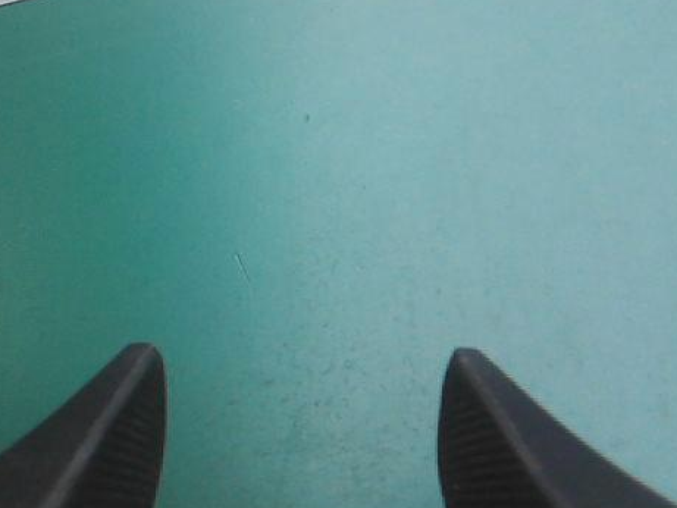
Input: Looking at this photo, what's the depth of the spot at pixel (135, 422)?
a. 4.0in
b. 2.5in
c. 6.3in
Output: a
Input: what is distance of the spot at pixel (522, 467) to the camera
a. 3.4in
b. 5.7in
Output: a
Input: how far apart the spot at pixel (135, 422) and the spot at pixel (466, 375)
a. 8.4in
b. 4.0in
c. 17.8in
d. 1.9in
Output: d
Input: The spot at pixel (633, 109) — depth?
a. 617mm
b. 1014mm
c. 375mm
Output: c
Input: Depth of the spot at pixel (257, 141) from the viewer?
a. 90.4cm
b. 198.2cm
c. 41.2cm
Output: c
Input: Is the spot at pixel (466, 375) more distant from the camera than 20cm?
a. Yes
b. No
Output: b
